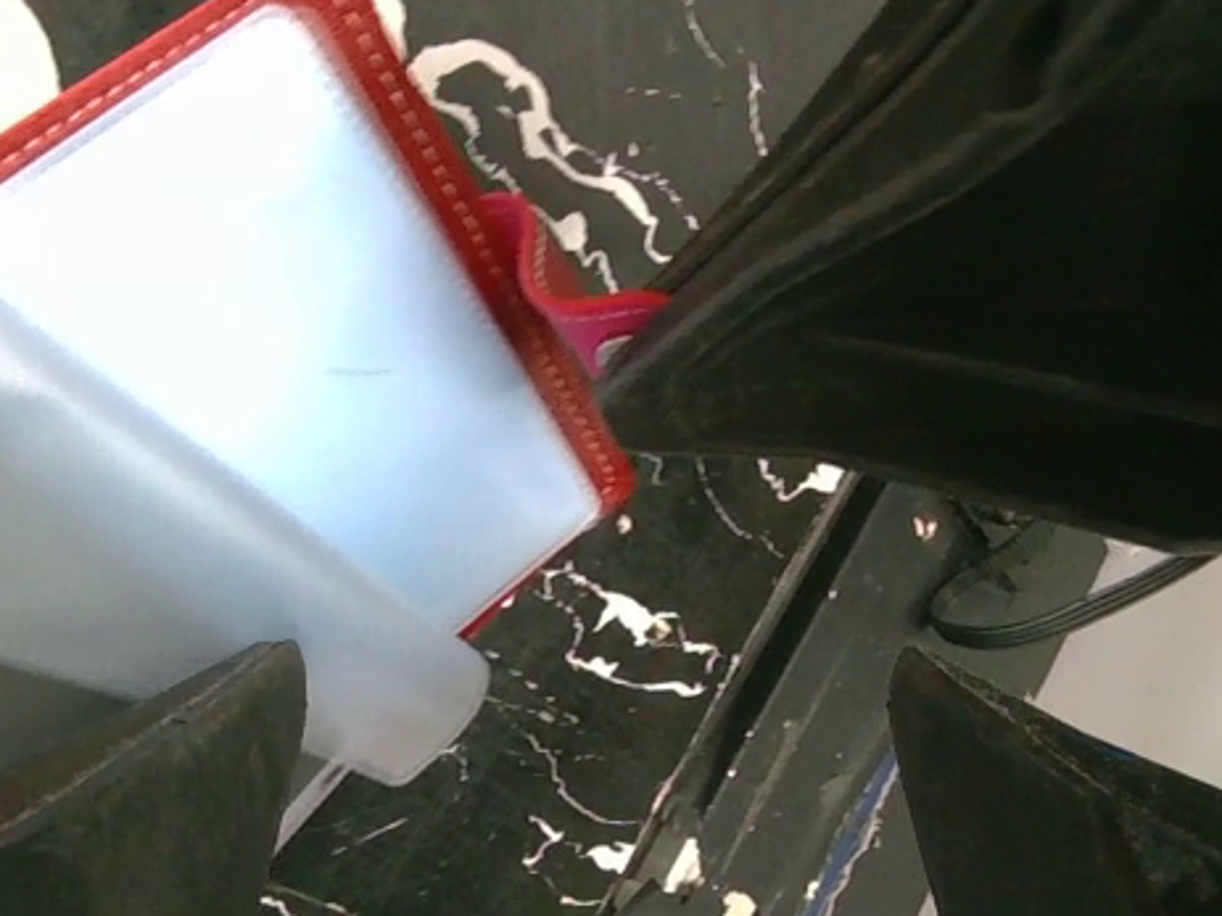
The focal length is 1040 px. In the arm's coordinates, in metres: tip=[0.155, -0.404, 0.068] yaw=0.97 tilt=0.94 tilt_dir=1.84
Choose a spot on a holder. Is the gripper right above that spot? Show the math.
Holder: pixel (259, 352)
Going straight down, the gripper lands at: (445, 613)
Error right in the image ≈ -0.030 m
Error up in the image ≈ 0.044 m
Image right, in the arm's axes = (cos(yaw), sin(yaw)) = (cos(0.97), sin(0.97)) = (0.565, 0.825)
Image up, in the arm's axes = (-sin(yaw), cos(yaw)) = (-0.825, 0.565)
Move = error right × image right + error up × image up = -0.030 × (0.565, 0.825) + 0.044 × (-0.825, 0.565) = (-0.053, 0.000) m
New position = tip + move = (0.155, -0.404) + (-0.053, 0.000) = (0.102, -0.404) m
Length of the move = √((-0.053)² + 0.000²) = 0.053 m
Lined up (within 0.02 m)? 0.053 ≥ 0.02, so no
